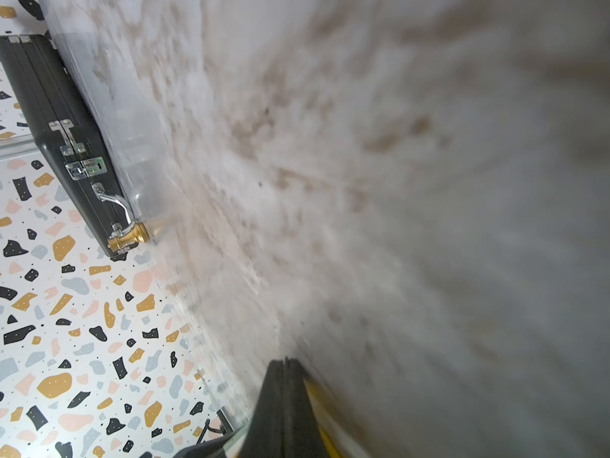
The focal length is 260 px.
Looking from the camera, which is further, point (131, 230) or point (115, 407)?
point (115, 407)

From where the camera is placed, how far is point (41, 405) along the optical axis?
584mm

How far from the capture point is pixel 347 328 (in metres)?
0.060

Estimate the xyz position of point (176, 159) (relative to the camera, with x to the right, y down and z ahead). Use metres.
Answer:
(-0.057, -0.029, 0.109)

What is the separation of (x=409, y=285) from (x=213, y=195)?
0.240 ft

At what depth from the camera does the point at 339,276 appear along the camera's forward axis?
2.12 inches

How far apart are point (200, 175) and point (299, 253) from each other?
0.055 meters

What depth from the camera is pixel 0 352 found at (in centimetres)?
54.9

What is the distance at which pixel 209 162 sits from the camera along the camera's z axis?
0.083m

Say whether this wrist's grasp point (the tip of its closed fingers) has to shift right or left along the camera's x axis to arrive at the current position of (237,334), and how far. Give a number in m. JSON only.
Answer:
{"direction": "left", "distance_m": 0.033}

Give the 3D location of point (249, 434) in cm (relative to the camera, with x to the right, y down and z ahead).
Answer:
(-1.4, 4.6, 6.1)

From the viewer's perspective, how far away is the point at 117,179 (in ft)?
1.238

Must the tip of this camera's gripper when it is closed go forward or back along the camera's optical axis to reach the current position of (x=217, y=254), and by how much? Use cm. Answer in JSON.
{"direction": "forward", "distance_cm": 2.3}

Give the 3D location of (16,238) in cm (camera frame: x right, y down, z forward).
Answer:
(-71.3, 2.2, 57.4)

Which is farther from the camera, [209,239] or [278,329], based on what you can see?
[209,239]

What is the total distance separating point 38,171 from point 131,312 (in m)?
0.419

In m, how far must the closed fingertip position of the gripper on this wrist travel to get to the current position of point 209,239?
0.064

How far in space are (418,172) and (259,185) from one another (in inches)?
1.59

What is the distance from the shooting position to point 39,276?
23.40 inches

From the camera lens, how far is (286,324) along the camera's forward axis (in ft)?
0.282

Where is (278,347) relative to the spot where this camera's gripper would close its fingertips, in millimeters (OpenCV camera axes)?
(-4, -7, 6)

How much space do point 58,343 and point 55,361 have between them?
0.042 metres

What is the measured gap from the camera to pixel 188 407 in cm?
77.4

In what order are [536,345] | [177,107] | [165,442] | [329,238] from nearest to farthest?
[536,345] < [329,238] < [177,107] < [165,442]

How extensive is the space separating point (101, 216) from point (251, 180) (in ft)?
1.525

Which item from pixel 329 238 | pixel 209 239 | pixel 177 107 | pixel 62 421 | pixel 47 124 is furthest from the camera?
pixel 62 421

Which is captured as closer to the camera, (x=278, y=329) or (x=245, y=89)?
(x=245, y=89)
